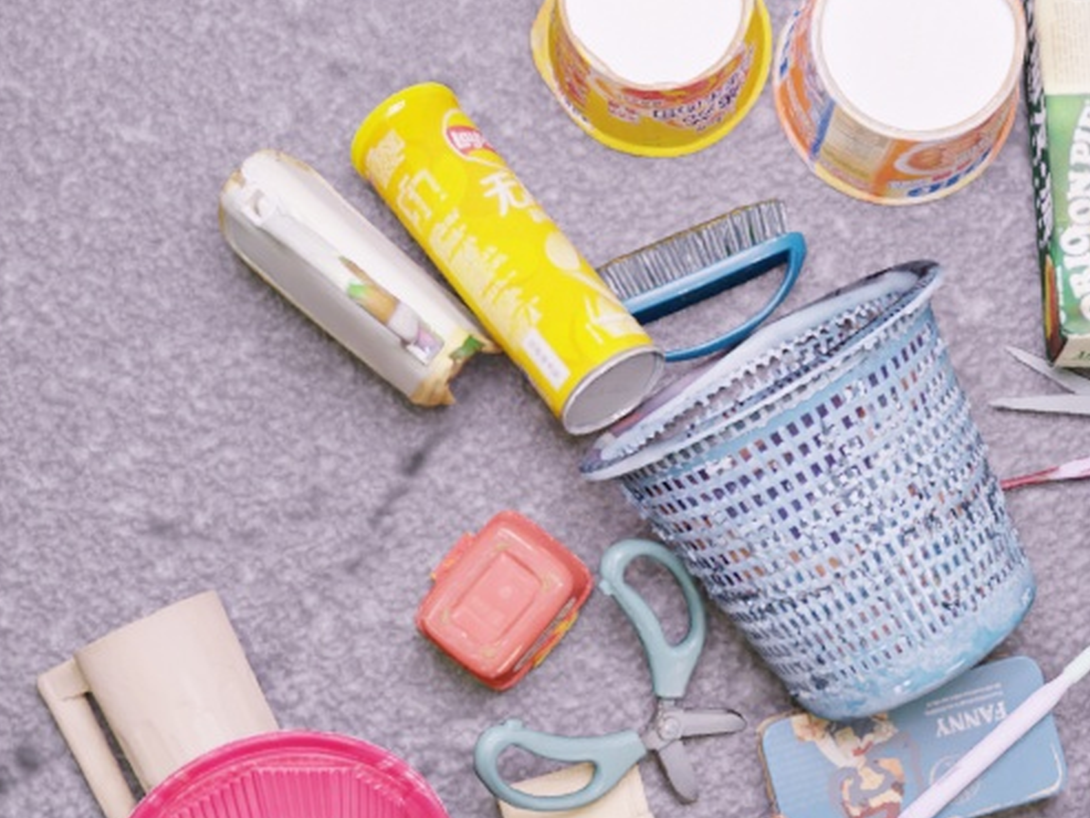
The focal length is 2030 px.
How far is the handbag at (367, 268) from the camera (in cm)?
110.9
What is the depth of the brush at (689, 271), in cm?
118.5
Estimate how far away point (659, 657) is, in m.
1.139
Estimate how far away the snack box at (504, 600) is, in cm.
115.6
